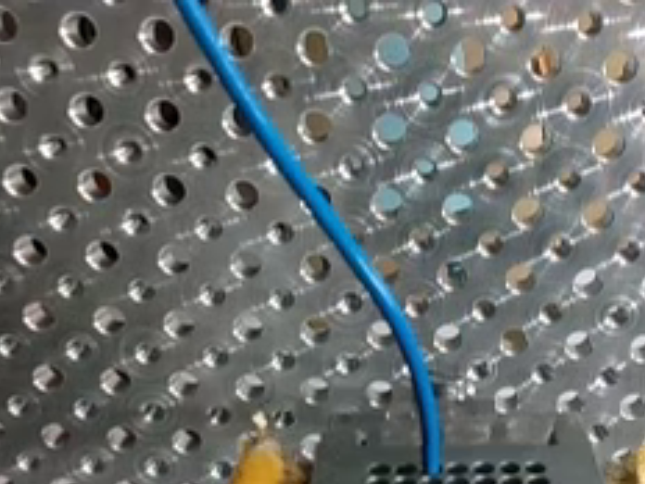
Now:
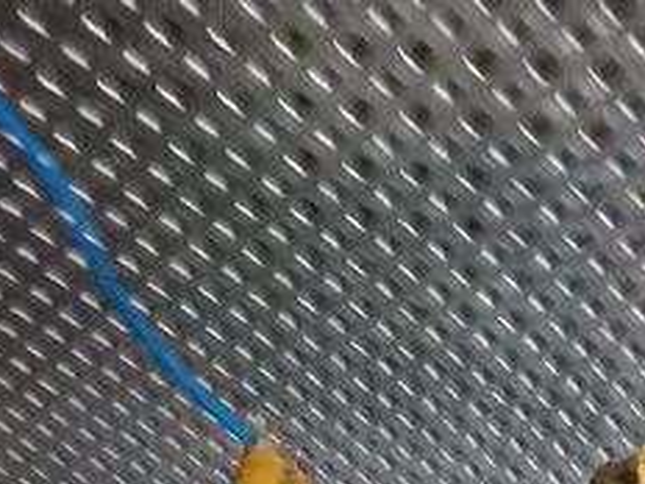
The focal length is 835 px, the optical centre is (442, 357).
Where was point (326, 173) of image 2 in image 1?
out of view
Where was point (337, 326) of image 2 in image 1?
out of view
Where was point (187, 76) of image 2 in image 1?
out of view
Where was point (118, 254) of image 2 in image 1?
out of view
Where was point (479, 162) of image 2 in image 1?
out of view
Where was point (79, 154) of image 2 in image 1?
out of view
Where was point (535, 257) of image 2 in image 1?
out of view
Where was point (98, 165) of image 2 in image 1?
out of view
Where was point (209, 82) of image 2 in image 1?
out of view
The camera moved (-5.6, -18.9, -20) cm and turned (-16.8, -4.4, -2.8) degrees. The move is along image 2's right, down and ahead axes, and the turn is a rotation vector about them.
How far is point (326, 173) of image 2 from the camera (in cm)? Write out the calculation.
Match in image 1: out of view, so can't triangulate
Depth ≈ 29.8 cm
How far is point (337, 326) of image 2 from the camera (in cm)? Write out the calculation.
Match in image 1: out of view, so can't triangulate
Depth ≈ 34.5 cm
